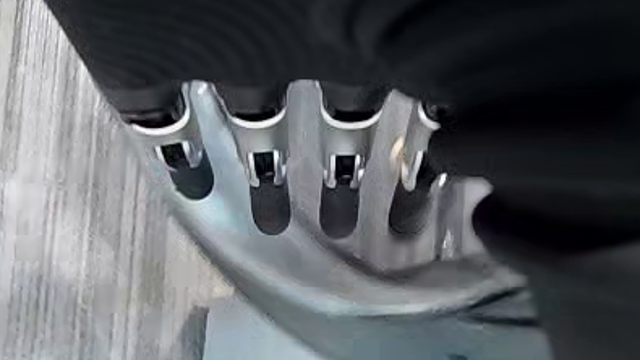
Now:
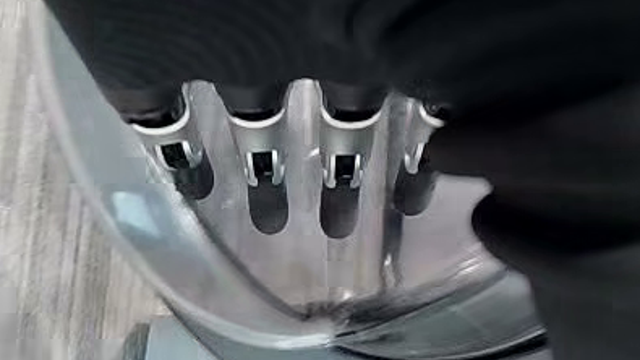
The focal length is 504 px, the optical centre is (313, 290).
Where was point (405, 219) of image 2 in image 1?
hidden
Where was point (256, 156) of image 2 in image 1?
on the gripper
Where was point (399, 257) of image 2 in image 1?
hidden
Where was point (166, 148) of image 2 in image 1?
on the gripper
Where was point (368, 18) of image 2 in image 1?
on the gripper
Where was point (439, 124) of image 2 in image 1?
on the gripper
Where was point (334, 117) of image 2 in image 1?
on the gripper
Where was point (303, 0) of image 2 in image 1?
on the gripper
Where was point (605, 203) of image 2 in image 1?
on the gripper
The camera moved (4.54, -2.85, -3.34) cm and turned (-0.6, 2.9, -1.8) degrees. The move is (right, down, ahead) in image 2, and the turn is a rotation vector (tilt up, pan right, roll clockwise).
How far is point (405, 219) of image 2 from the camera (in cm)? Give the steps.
Same point in image 1: hidden, so can't triangulate
Depth by eye ≈ 20.3 cm
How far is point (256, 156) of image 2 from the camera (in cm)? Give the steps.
Same point in image 1: it moves with the camera, so can't triangulate
Depth by eye ≈ 15.4 cm
